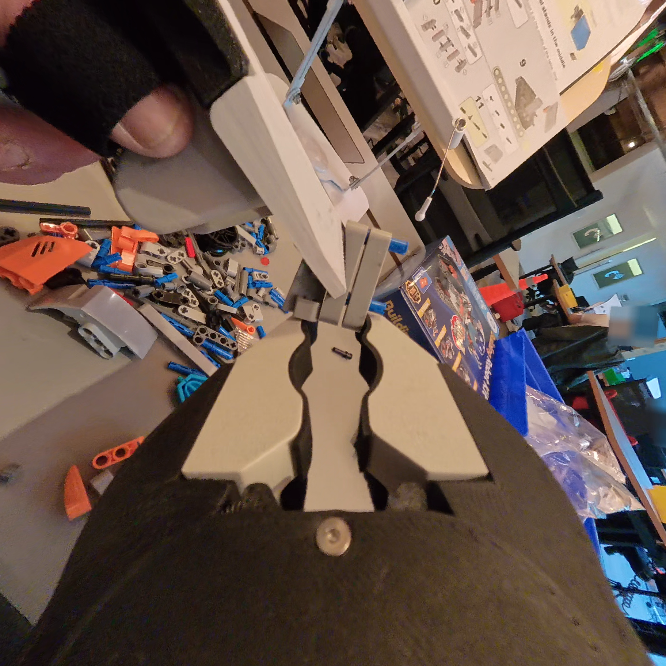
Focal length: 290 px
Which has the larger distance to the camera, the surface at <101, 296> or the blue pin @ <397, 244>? The surface at <101, 296>.
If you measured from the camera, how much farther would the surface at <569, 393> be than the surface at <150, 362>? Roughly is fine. 243 cm.
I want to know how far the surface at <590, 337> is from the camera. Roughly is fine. 295 cm.
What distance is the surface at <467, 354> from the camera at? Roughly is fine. 41 cm.
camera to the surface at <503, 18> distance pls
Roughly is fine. 29 cm.
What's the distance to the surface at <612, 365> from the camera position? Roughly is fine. 300 cm.
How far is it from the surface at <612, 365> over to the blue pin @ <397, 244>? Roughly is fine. 410 cm.
